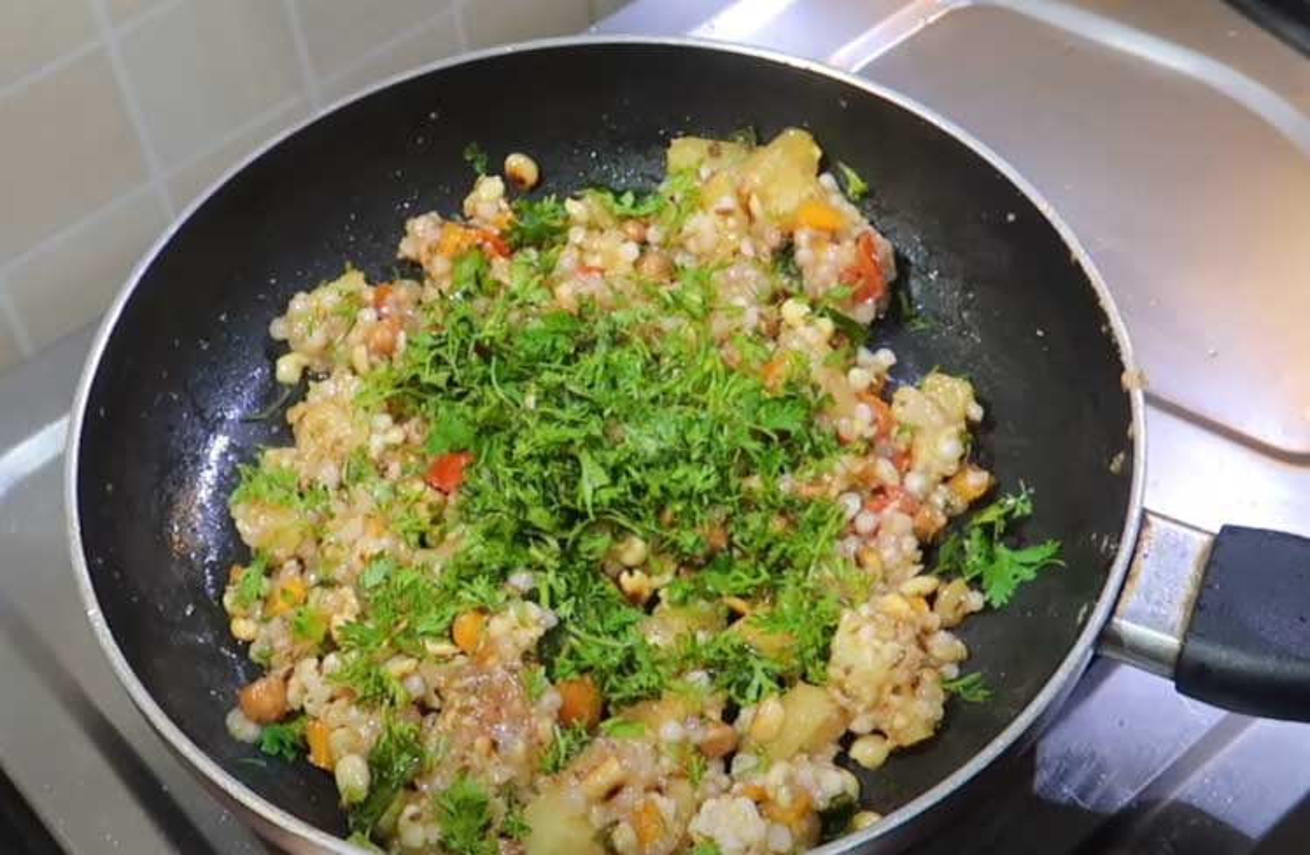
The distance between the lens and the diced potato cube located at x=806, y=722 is 0.50 m.
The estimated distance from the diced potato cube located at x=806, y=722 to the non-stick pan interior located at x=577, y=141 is 0.17 m.
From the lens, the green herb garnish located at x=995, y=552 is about 0.53 m away.
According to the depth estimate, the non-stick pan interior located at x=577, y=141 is 0.59 m from the camera.
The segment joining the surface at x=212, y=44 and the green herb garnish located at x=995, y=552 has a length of 0.22 m.
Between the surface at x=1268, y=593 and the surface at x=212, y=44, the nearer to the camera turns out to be the surface at x=1268, y=593.
